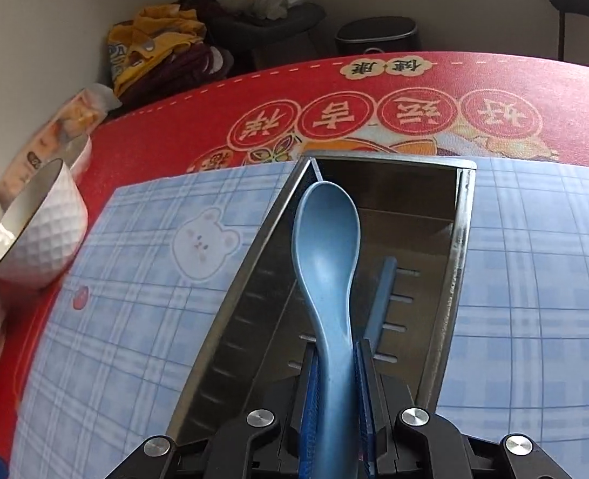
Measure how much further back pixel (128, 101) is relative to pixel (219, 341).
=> 17.9 inches
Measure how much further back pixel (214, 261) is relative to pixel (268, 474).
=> 6.2 inches
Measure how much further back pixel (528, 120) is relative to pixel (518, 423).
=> 4.2 inches
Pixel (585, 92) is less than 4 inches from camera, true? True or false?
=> false
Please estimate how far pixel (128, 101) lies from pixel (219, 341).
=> 25.4 inches
